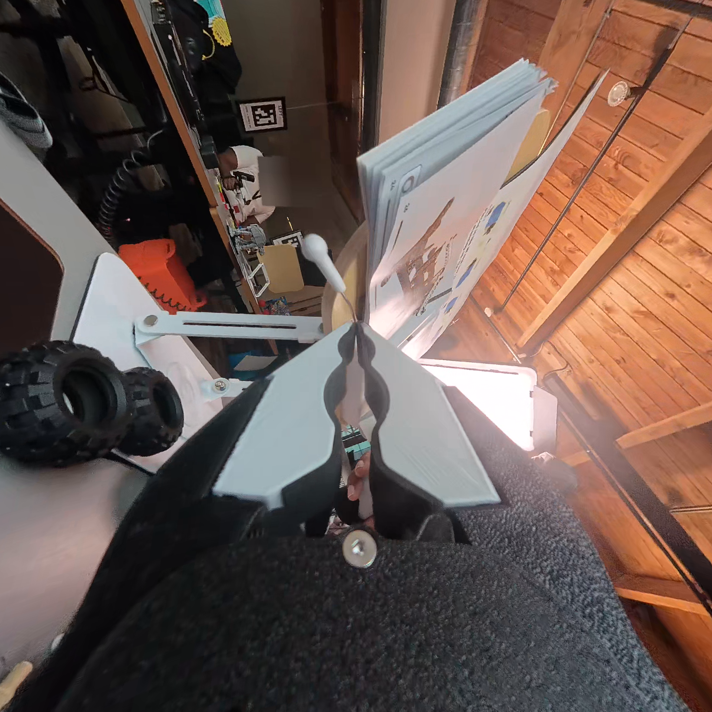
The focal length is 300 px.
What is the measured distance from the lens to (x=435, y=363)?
70.1cm

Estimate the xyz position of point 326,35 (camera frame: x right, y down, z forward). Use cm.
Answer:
(-26.5, -287.7, 268.1)

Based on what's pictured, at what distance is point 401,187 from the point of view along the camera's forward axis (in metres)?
0.13

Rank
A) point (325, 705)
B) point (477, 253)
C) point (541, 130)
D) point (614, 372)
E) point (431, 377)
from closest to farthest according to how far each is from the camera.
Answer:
point (325, 705)
point (431, 377)
point (541, 130)
point (477, 253)
point (614, 372)

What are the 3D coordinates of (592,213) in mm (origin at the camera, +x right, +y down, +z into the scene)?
(1982, -1197, 2508)

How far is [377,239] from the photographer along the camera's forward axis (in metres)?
0.14

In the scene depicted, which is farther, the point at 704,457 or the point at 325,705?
the point at 704,457

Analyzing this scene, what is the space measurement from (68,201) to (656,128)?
314.0 centimetres

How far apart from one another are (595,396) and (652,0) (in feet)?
9.13

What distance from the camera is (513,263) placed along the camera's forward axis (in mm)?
3482

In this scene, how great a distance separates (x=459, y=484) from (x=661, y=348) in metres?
3.24

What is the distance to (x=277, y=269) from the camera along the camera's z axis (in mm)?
1890

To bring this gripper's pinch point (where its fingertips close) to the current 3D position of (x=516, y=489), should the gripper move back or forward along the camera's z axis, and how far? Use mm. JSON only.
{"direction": "back", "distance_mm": 87}

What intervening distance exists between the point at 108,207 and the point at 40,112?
0.71 metres

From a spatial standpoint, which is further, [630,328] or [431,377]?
[630,328]

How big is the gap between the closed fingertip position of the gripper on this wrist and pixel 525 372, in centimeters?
56.1

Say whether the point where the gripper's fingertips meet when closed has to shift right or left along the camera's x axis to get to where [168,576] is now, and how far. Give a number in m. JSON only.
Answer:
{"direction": "left", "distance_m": 0.032}

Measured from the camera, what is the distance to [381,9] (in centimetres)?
263.1

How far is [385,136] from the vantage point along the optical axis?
3.42 meters

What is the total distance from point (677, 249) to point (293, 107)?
3467 millimetres

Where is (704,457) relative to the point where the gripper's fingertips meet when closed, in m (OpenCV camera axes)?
(2.615, 0.775, 2.087)

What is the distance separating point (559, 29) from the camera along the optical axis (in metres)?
2.11

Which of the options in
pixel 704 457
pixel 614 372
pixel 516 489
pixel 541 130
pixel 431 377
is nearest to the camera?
pixel 516 489

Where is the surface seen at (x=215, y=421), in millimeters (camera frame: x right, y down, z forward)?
(-38, 18, 81)

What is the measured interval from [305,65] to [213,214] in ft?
8.31

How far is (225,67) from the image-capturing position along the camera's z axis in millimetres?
1732

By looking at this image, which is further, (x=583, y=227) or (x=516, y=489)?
(x=583, y=227)
